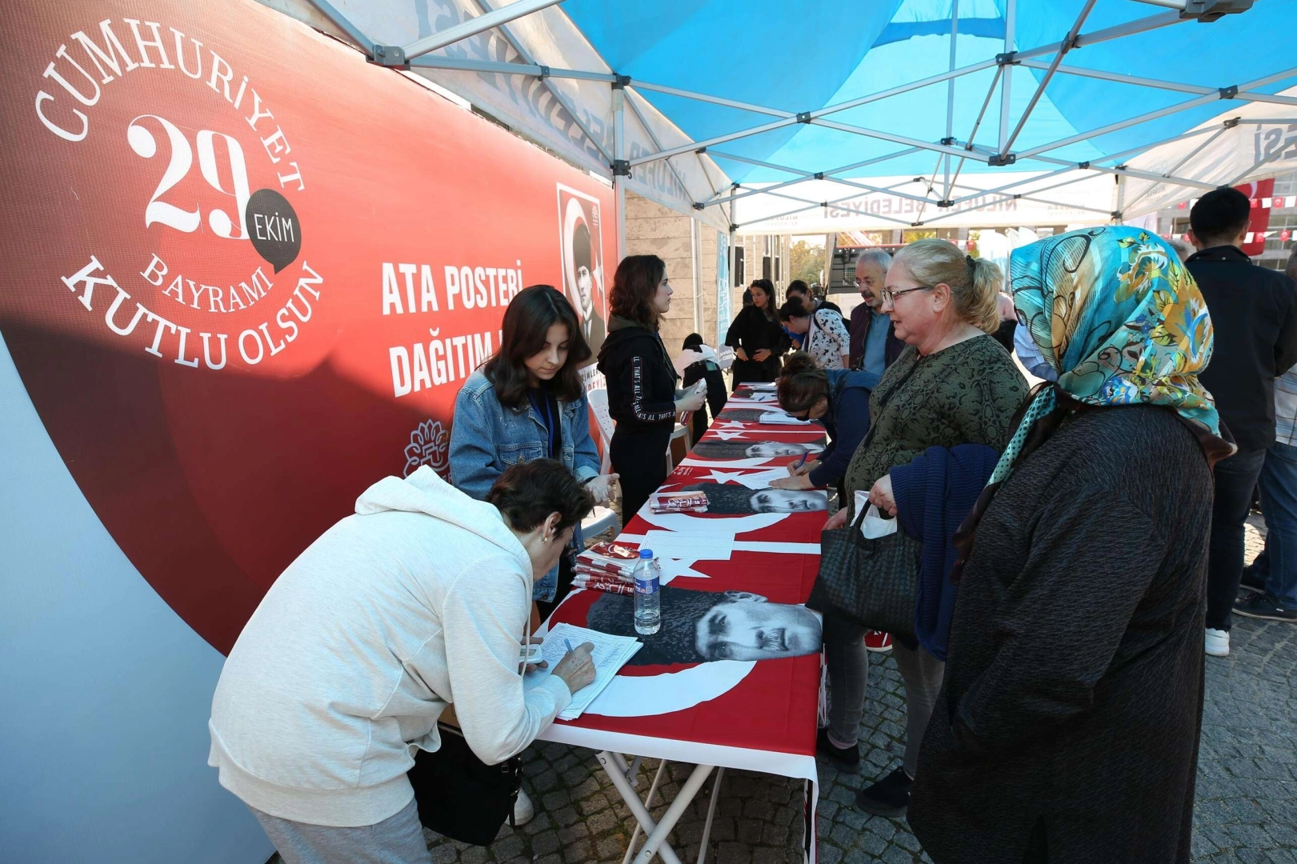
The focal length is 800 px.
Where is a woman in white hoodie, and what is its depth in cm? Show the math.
Location: (390, 658)
Edge pixels: (262, 826), (554, 463)
Span in the image = √((554 - 262)² + (826 - 463)²) = 466 px
True span ≈ 83.4 cm
Depth = focal length × true span / span in the image = 800 × 83.4 / 466 = 143.2 cm
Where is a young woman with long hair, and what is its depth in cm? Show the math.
Location: (528, 410)
Edge pixels: (534, 286), (541, 610)
Span in the image = √((541 - 534)² + (610 - 286)²) = 324 px
True span ≈ 95.8 cm
Depth = focal length × true span / span in the image = 800 × 95.8 / 324 = 236.5 cm
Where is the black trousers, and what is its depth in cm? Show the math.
Location: (1230, 532)
Edge pixels: (1215, 628), (1242, 453)
Span in the image = √((1242 - 1215)² + (628 - 453)²) = 177 px
True span ≈ 65.9 cm
Depth = focal length × true span / span in the image = 800 × 65.9 / 177 = 297.9 cm
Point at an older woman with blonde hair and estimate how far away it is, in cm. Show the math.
Location: (910, 423)
Edge pixels: (858, 805), (956, 248)
Span in the image = √((956 - 858)² + (805 - 248)²) = 566 px
True span ≈ 143.4 cm
Depth = focal length × true span / span in the image = 800 × 143.4 / 566 = 202.7 cm
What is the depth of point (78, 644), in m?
1.662
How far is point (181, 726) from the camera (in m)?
1.885
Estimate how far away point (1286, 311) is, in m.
2.895
